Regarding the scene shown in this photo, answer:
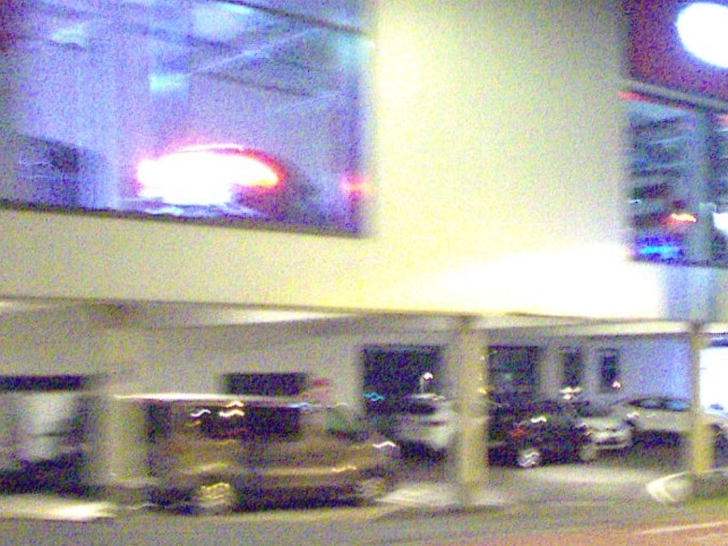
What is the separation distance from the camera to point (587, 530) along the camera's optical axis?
35.1 ft

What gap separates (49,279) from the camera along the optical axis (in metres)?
13.5

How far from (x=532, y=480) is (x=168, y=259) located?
1312 centimetres

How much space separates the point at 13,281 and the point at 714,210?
13432 millimetres

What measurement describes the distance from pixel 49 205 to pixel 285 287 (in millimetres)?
3381

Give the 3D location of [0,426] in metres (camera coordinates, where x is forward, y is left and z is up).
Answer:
(22.37, 7.20, -2.94)

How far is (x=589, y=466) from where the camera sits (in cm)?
2810

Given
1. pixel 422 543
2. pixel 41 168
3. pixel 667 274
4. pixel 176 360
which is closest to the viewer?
pixel 422 543

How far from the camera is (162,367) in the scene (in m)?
26.9

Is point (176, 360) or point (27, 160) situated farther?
point (176, 360)

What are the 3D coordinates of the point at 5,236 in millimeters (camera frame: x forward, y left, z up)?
(13226, 4118, 385)

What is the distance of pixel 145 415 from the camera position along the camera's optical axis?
18444 mm

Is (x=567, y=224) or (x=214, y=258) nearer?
(x=214, y=258)

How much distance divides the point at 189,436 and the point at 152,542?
27.3 feet

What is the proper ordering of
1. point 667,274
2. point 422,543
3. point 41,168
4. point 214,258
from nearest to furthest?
point 422,543, point 41,168, point 214,258, point 667,274

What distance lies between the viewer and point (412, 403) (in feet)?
99.0

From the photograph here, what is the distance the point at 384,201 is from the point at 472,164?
1.88m

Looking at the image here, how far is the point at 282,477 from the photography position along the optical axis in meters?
19.1

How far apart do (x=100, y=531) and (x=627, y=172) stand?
1228cm

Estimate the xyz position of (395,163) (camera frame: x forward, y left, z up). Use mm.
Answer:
(16707, -486, 1520)

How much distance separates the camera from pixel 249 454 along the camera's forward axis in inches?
734

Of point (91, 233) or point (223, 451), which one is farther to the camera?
point (223, 451)

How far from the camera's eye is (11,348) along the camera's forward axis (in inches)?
962
